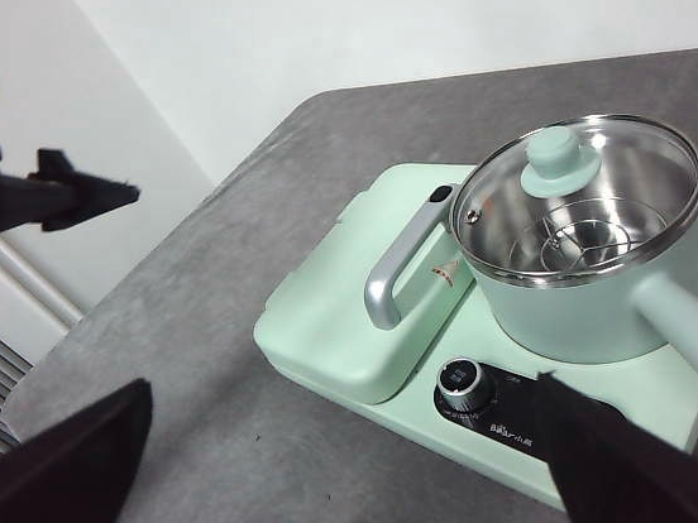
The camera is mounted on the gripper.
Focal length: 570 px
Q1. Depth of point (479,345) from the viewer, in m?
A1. 0.432 metres

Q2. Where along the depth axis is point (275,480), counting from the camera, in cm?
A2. 49.7 centimetres

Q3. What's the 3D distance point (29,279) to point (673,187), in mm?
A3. 1350 millimetres

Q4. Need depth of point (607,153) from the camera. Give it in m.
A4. 0.394 metres

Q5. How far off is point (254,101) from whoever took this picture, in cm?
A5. 124.1 centimetres

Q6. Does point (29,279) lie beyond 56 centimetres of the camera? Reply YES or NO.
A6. YES

